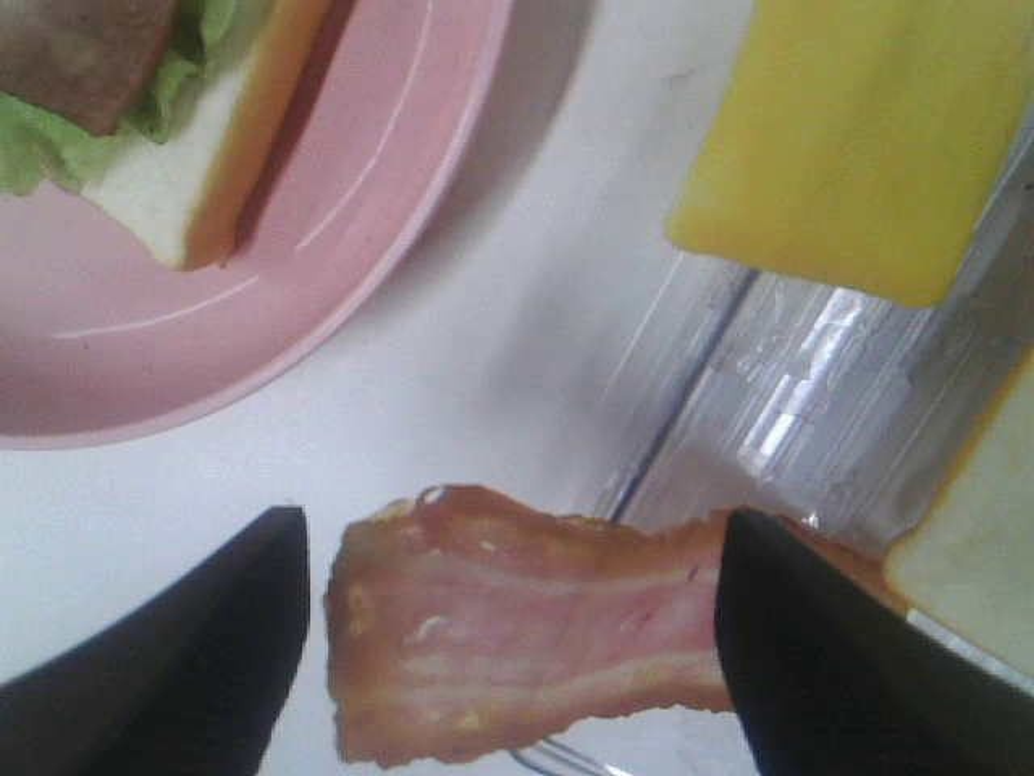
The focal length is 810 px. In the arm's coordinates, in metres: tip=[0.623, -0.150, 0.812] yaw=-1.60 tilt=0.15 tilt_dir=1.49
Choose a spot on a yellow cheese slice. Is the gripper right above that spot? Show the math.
Yellow cheese slice: at (857, 146)
Going straight down, the gripper lands at: (518, 569)
Offset right in the image ≈ 0.045 m
Offset up in the image ≈ 0.059 m
Image right, in the arm's axes = (cos(yaw), sin(yaw)) = (cos(-1.60), sin(-1.60)) = (-0.029, -1.000)
Image up, in the arm's axes = (-sin(yaw), cos(yaw)) = (1.000, -0.029)
Move = offset right · image right + offset up · image up = 0.045 · (-0.029, -1.000) + 0.059 · (1.000, -0.029) = (0.058, -0.047) m
Goal = tip + move = (0.623, -0.150) + (0.058, -0.047) = (0.681, -0.197) m
Length of the move = √(0.058² + (-0.047)²) = 0.075 m
Lined up (within 0.02 m)? 0.075 ≥ 0.02, so no
